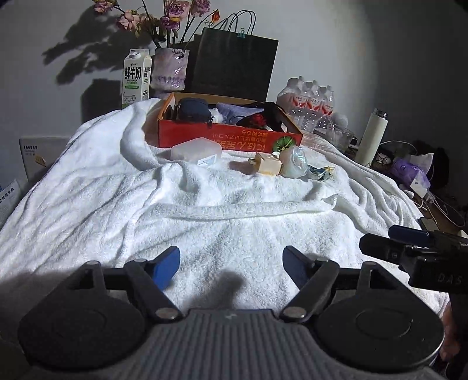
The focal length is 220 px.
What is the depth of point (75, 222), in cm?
23.1
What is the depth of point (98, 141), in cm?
37.4
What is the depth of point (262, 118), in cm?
58.8
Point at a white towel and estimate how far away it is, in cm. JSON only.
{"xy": [146, 205], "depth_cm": 27.9}
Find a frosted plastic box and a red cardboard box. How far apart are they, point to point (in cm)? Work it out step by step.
Frosted plastic box: pixel (196, 150), depth ≈ 38.7 cm
Red cardboard box: pixel (228, 137), depth ≈ 45.4 cm
Offset in the image plane ≈ 7.0 cm
Depth offset = 45.4 - 38.7 = 6.7 cm
Straight-line distance = √(offset in the image plane² + depth offset²) = √(7.0² + 6.7²) = 9.7 cm
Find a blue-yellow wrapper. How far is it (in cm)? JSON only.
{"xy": [320, 172], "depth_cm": 40.6}
